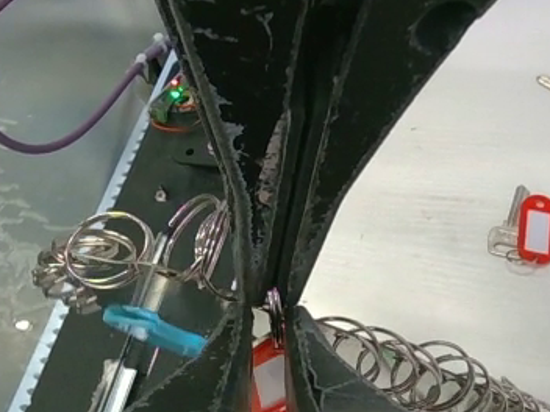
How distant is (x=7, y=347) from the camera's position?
41.5 cm

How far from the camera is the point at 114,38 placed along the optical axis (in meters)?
0.57

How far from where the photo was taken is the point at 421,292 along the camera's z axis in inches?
14.61

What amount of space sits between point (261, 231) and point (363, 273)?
0.28 m

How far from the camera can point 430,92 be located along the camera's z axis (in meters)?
0.45

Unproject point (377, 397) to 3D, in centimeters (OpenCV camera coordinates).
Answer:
(1.5, 2.8, 8.8)

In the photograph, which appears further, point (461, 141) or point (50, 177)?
point (50, 177)

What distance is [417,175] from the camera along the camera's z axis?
1.368 feet

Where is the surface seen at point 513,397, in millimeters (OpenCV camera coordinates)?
(129, 103, 322)

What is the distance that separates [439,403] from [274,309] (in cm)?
23.0

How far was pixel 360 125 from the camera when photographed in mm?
92

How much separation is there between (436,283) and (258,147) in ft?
0.98

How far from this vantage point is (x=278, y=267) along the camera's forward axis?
12.5cm

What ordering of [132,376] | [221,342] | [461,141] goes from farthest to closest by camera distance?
[461,141] > [132,376] > [221,342]

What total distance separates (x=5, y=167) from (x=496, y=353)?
1.330ft

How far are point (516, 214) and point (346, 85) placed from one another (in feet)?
1.09

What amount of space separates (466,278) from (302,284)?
26.6 cm

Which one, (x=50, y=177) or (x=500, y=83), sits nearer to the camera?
(x=500, y=83)

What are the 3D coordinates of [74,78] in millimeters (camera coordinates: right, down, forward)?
(-179, -113, 550)

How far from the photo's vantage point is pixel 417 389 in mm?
336

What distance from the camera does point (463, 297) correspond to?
364 mm

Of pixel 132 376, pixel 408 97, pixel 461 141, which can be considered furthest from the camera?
pixel 461 141

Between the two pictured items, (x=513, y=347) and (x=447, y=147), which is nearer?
(x=513, y=347)
